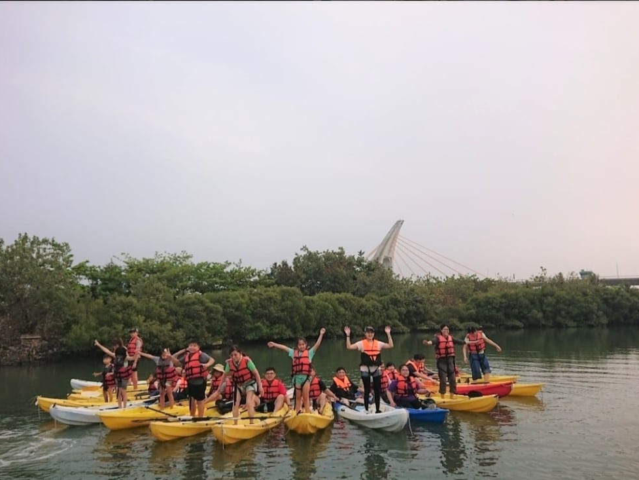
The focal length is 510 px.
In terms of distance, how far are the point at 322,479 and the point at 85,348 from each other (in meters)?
24.7

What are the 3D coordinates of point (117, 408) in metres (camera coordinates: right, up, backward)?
(-5.00, -4.18, -12.63)

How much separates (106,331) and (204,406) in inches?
787

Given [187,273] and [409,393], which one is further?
[187,273]

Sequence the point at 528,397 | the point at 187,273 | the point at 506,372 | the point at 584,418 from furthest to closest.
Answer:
the point at 187,273 → the point at 506,372 → the point at 528,397 → the point at 584,418

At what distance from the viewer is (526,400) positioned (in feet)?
47.5

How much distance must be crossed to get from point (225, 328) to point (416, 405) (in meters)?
26.2

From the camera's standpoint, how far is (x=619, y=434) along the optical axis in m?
11.0

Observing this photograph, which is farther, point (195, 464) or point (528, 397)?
point (528, 397)

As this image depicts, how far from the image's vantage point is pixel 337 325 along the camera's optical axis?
44.3m

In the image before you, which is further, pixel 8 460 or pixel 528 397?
pixel 528 397

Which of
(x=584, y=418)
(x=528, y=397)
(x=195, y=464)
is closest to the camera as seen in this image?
(x=195, y=464)

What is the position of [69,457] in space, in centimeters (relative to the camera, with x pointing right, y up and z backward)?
(-508, -441, -1034)

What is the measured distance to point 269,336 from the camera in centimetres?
3982

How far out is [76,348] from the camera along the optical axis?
29.1 metres

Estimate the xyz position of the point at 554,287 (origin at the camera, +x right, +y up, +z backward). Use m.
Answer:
(25.32, -5.17, -54.92)

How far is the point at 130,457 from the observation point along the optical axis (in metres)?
10.2

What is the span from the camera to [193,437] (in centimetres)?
1119

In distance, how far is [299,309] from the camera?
136 ft

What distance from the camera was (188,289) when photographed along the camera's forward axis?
43.2m

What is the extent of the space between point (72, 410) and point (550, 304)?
5051 centimetres

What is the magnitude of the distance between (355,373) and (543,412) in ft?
32.1

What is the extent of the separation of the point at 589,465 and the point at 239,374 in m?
7.00
